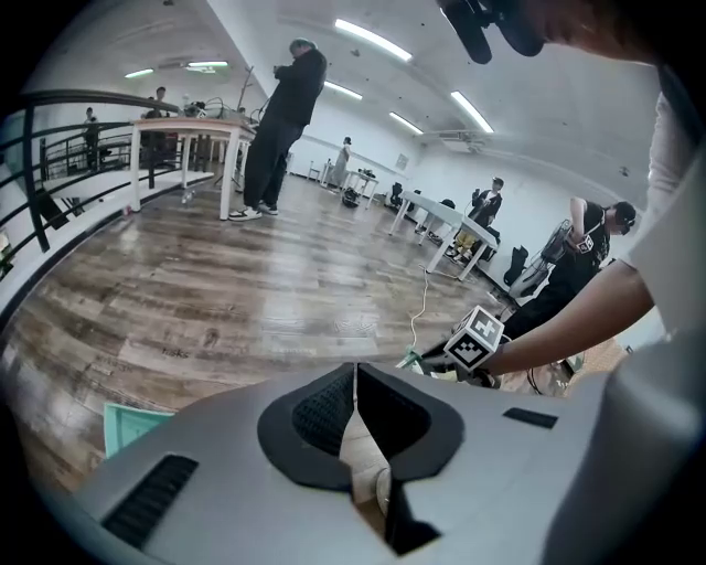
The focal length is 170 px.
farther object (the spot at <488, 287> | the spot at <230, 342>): The spot at <488, 287>.
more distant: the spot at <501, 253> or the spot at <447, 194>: The spot at <447, 194>.
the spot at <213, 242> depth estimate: 87 cm.
